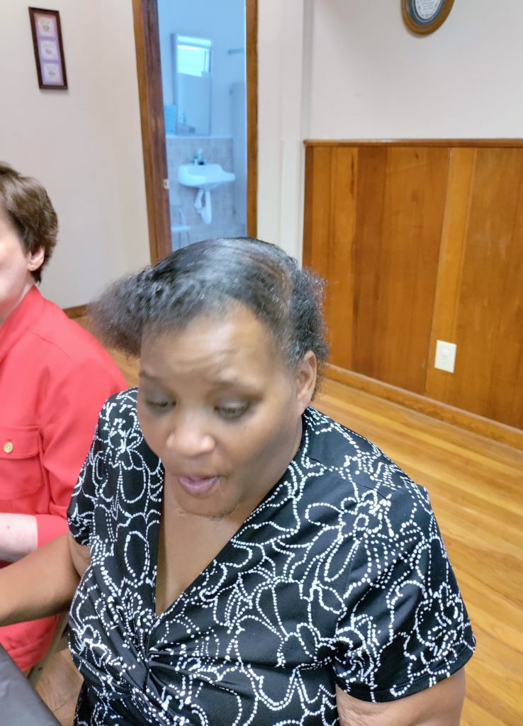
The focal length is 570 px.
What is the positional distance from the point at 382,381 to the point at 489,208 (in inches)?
40.3

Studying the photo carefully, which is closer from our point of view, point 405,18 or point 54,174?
point 405,18

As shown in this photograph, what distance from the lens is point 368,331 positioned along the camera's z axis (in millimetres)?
2975

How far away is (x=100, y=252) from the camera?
4.27 m

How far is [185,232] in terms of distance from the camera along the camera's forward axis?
5.79 meters

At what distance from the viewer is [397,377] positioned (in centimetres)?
290

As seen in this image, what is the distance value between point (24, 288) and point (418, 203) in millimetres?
1972

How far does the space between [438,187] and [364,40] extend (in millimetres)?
773

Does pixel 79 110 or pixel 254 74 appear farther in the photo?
pixel 79 110

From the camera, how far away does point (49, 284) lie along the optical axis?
4031 millimetres

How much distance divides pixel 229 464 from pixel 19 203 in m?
0.75

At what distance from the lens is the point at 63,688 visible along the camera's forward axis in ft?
4.70

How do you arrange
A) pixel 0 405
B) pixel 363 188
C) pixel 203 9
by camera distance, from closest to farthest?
pixel 0 405 → pixel 363 188 → pixel 203 9

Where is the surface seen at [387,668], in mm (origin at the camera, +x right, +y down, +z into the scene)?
(134, 325, 603)

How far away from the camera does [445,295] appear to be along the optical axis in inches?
102

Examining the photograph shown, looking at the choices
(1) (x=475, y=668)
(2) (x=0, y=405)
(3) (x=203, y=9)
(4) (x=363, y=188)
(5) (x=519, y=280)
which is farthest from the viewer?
(3) (x=203, y=9)

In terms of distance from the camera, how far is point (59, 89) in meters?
3.76

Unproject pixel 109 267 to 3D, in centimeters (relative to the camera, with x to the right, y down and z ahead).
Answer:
(-117, -73, 437)

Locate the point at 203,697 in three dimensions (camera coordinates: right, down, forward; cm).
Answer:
(-7, 39, 66)

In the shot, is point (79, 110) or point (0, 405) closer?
point (0, 405)

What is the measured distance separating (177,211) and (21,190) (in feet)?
15.2

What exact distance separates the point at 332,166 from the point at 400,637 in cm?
261

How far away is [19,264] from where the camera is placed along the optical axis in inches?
42.1
